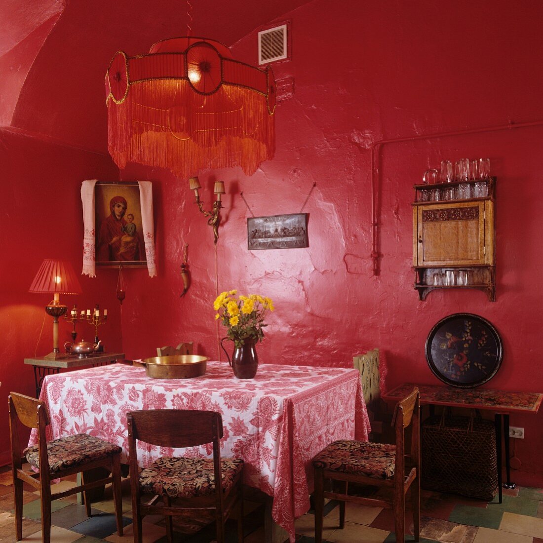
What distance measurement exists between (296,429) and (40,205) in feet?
10.4

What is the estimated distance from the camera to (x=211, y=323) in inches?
198

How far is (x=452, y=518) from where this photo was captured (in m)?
3.17

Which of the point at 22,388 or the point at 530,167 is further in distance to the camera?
the point at 22,388

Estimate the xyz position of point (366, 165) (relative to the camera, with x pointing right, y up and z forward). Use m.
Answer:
(0.74, 0.83, 4.32)

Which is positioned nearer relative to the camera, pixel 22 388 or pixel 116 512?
pixel 116 512

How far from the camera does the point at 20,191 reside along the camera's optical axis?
449 centimetres

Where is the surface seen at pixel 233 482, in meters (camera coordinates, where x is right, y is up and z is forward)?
(-0.18, -0.97, 2.55)

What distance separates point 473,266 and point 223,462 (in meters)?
2.21

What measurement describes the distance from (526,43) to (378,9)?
1143 mm

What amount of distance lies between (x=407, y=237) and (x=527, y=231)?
83cm

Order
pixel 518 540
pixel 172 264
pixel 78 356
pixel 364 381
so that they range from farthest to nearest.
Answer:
pixel 172 264, pixel 78 356, pixel 364 381, pixel 518 540

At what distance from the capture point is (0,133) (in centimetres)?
434

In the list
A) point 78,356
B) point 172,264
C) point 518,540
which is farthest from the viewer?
point 172,264

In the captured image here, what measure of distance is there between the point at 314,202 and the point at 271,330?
1.15 m

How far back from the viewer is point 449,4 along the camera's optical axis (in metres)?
3.97

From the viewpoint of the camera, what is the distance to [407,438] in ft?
11.2

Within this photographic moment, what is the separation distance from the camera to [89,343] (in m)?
4.55

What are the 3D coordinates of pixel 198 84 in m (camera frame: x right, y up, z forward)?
(-0.36, 0.91, 2.70)

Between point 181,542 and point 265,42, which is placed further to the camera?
point 265,42

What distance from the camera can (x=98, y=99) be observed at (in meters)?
4.82

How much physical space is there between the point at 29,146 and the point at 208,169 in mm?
1515

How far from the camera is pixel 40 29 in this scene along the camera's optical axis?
4055 mm
